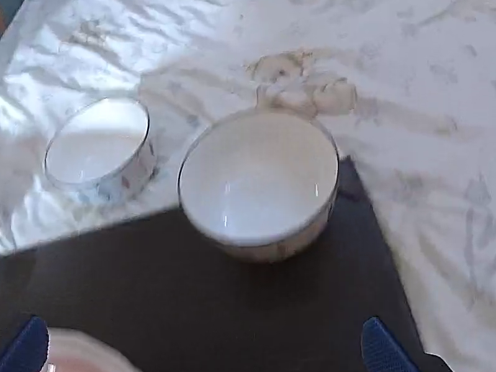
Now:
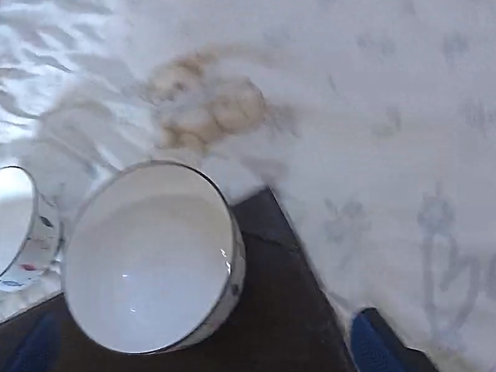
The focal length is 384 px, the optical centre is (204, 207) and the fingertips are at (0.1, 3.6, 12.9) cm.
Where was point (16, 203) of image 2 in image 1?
[123, 128]
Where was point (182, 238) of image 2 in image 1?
[289, 170]
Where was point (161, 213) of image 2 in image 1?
[278, 147]
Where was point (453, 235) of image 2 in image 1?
[489, 209]
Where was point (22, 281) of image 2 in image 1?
[113, 195]
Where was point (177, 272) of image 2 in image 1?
[282, 193]
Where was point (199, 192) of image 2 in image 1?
[312, 138]
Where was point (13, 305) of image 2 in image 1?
[90, 220]
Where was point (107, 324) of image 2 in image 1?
[220, 219]
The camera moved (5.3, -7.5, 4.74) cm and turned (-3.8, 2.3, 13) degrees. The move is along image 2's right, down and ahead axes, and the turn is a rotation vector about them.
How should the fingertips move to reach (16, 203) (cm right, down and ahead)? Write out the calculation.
Match in image 1: (123, 128)
Lens distortion: significant, but it mostly cancels in the depth
With the camera's turn undone = (123, 128) rotated by (3.8, -2.3, -13) degrees = (86, 123)
Disparity in y = 123 − 203 = -80 px
Pixels from centre = 123 − 207 = -84 px
Depth = (focal length × move down − pixels from centre × move ahead) / disparity = (384 × (-7.5) − (-84) × 4.74) / (-80) = (-2880 − (-398.16)) / (-80) = -2481.84 / (-80) = 31.0 cm
Right of the camera ≈ -16.6 cm
Down from the camera ≈ -0.3 cm
From the fingertips = (right, down, depth) − fingertips = (-16.6, -0.3, 31.0) − (0.1, 3.6, 12.9) = (-16.7, -3.9, 18.1) cm
If I closed now, would that point be between the fingertips? no
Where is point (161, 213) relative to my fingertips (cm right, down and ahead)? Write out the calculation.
Match in image 1: (278, 147)
Lens distortion: small
With the camera's turn undone = (278, 147) rotated by (3.8, -2.3, -13) degrees = (245, 108)
Disparity in y = 108 − 213 = -105 px
Pixels from centre = 108 − 207 = -99 px
Depth = (focal length × move down − pixels from centre × move ahead) / disparity = (384 × (-7.5) − (-99) × 4.74) / (-105) = (-2880 − (-469.26)) / (-105) = -2410.74 / (-105) = 23.0 cm
Right of the camera = (x − centre x) × depth / focal length = (161 − 204) × 23.0 / 384 = -2.6 cm
Down from the camera = (y − centre y) × depth / focal length = (213 − 207) × 23.0 / 384 = 0.4 cm
From the fingertips = (right, down, depth) − fingertips = (-2.6, 0.4, 23.0) − (0.1, 3.6, 12.9) = (-2.7, -3.2, 10.1) cm
If I closed now, would that point be between the fingertips? no
